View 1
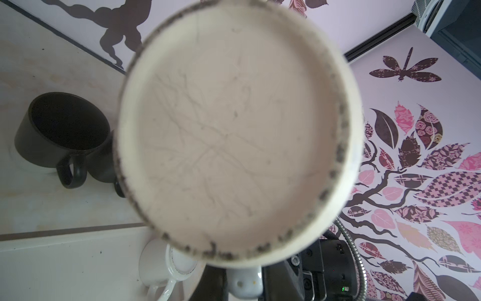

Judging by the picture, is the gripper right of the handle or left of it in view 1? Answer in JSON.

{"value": "right"}

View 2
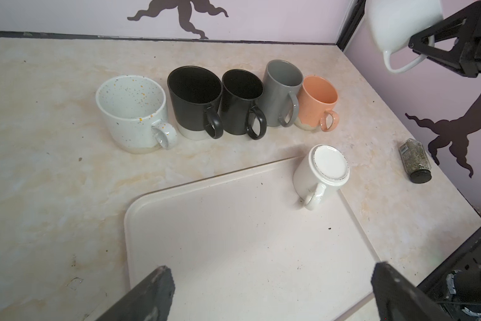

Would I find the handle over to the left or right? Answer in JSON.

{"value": "right"}

